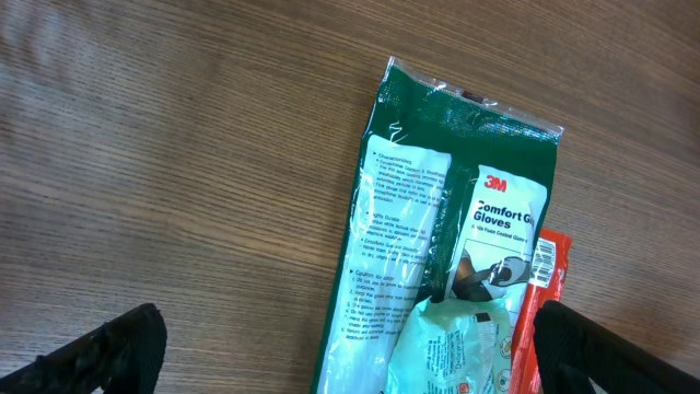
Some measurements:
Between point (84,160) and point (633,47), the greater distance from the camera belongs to point (633,47).
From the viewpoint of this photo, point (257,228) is 197 mm away.
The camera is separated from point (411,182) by 204 mm.
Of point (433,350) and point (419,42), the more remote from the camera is point (419,42).
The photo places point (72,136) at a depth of 173 mm.
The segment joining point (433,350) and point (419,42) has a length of 179 mm.
